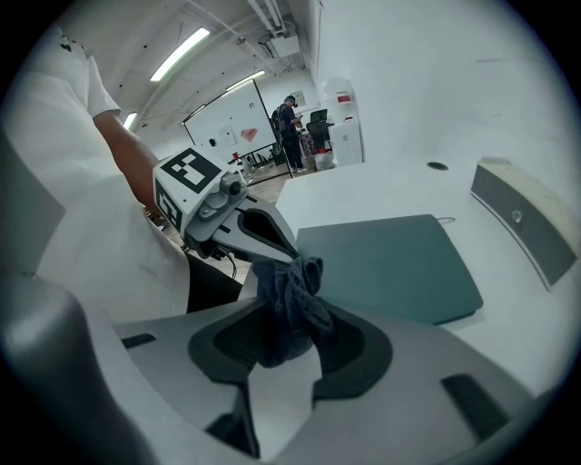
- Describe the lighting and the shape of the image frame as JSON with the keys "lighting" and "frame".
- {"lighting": "indoor, with bright ceiling lights", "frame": "rounded fisheye view with dark corners"}
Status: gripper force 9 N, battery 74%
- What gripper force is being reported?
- The reported gripper force is 9 N.
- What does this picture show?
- It shows your gripper holding a bunched-up dark blue cloth at a white table with a flat teal item on it, while a second gripper with black-and-white markers reaches in and a person stands in the background of the room.
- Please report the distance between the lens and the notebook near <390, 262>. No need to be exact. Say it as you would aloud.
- fourteen centimetres
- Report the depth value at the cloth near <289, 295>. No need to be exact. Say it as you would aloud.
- nine centimetres
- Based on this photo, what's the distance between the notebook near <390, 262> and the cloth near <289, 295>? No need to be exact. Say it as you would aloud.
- thirteen centimetres
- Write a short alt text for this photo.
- Gripper jaws hold a crumpled dark cloth beside a flat teal object on a white table.
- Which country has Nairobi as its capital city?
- Nairobi is the capital of Kenya.
